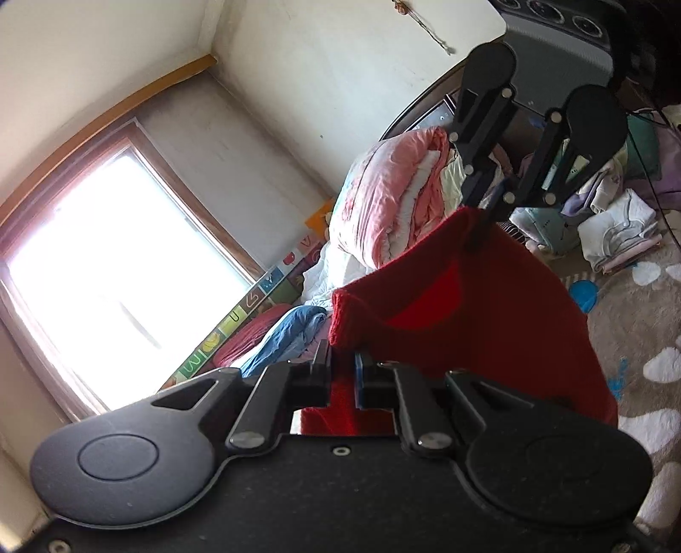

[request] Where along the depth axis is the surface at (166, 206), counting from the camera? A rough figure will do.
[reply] 1.8 m.
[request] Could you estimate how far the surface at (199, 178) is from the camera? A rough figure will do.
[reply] 1.8 m.
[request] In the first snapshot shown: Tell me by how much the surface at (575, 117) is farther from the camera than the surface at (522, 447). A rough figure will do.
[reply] 0.1 m.
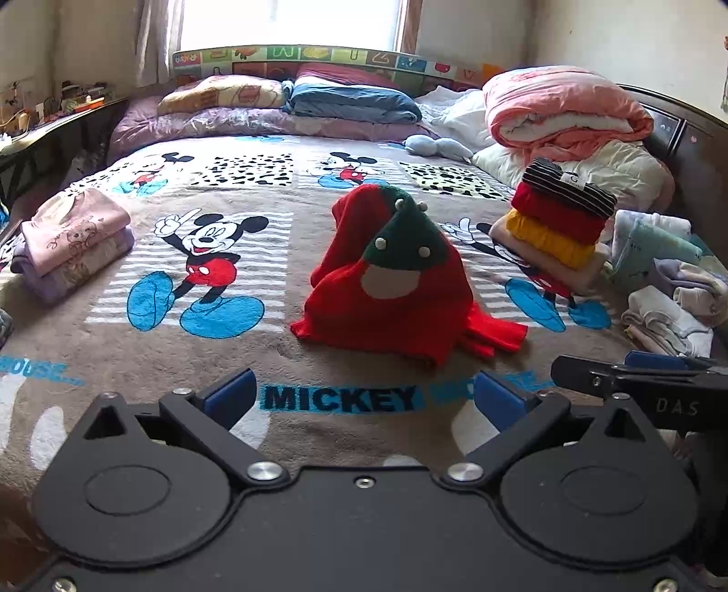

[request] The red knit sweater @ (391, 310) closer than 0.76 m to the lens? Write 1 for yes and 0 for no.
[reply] 1
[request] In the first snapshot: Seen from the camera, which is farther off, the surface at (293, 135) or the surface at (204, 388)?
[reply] The surface at (293, 135).
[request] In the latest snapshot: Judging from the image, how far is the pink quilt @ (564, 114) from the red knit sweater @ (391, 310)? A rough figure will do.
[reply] 0.9 m.
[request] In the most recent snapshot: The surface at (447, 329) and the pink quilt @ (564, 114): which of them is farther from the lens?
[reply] The pink quilt @ (564, 114).
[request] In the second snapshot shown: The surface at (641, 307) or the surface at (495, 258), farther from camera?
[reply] The surface at (495, 258).
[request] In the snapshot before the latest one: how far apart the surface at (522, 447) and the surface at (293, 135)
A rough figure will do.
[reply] 2.2 m.
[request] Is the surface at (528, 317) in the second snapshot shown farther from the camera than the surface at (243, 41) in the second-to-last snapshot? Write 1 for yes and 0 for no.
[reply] 0
